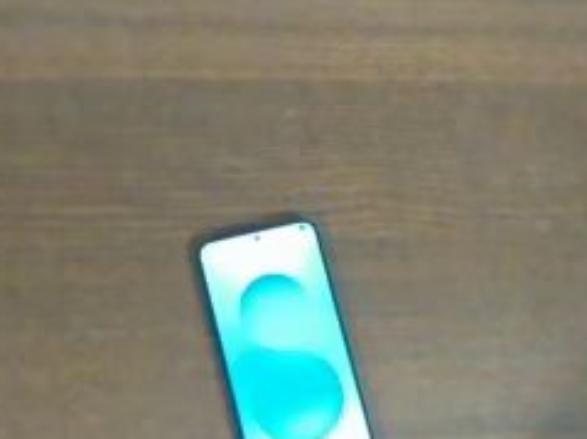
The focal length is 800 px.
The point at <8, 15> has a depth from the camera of 50 centimetres.
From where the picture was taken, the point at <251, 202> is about 50 centimetres away.
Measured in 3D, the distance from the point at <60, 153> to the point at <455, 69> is 27 centimetres.
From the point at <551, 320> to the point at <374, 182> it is 15 centimetres.
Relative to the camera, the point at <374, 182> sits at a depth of 52 centimetres.
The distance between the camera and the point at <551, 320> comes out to 52 centimetres.
